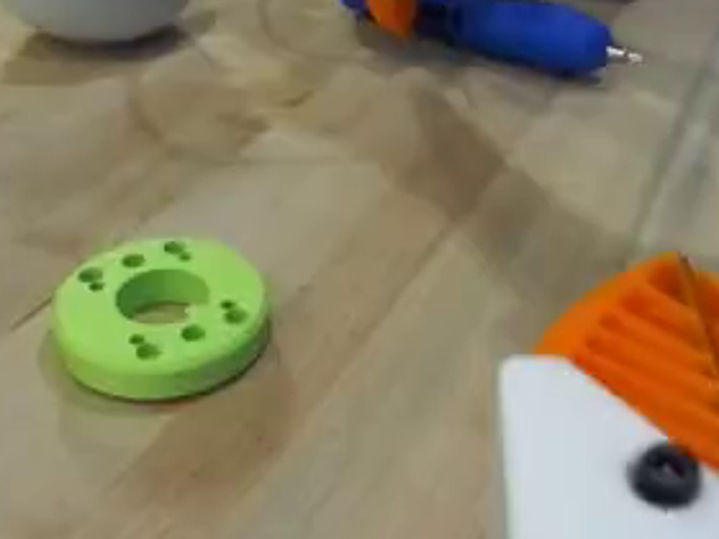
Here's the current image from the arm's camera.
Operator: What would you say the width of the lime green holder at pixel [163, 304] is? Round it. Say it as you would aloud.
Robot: Eight centimetres
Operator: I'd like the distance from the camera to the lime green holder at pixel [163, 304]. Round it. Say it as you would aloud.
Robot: Forty-two centimetres
